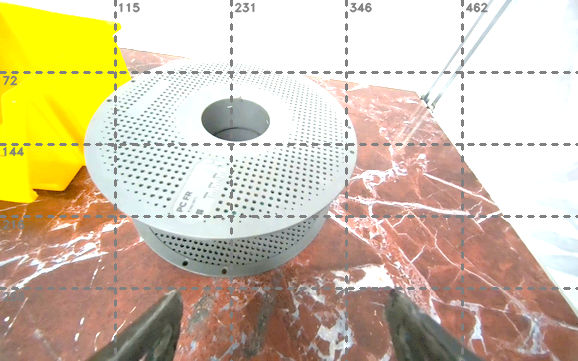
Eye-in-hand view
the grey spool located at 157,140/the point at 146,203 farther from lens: grey spool located at 157,140
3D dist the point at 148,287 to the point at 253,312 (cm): 7.7
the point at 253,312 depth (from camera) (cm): 14.5
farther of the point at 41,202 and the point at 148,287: point at 41,202
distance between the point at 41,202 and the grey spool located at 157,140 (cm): 12.7
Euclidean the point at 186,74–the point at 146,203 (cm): 13.8
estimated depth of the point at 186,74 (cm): 19.6
